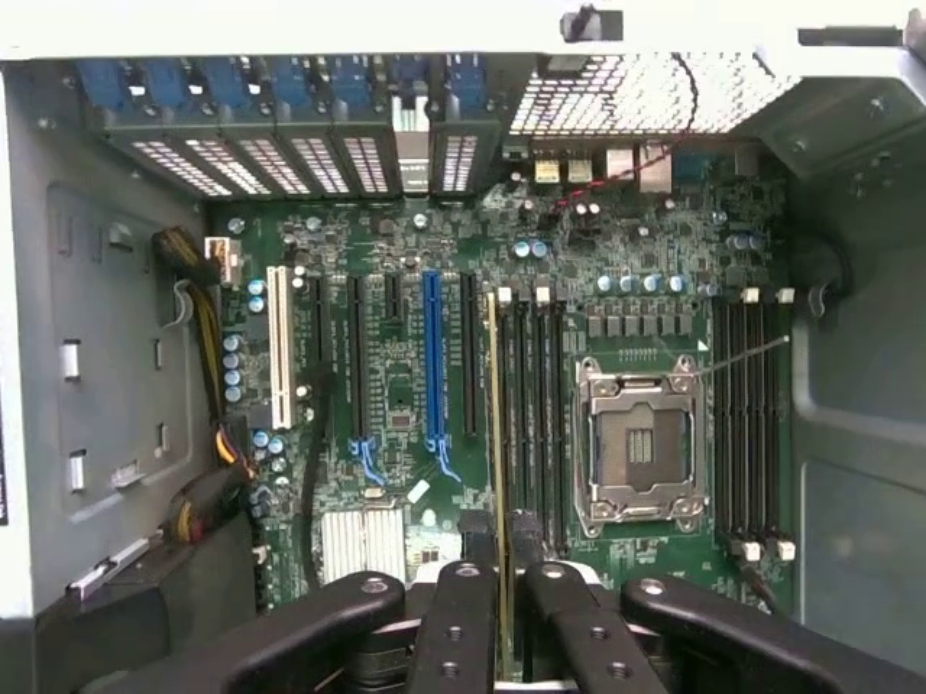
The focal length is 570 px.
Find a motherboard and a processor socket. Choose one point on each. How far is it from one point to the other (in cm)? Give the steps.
Motherboard: pixel (551, 360), depth ≈ 32.1 cm
Processor socket: pixel (638, 422), depth ≈ 32.4 cm
Difference in the image plane ≈ 6.1 cm
Depth difference = 32.4 - 32.1 = 0.3 cm
Distance = √(difference in the image plane² + depth difference²) = √(6.1² + 0.3²) = 6.1 cm
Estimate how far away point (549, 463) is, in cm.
32.2
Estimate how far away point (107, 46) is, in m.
0.160
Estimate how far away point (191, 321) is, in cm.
29.3
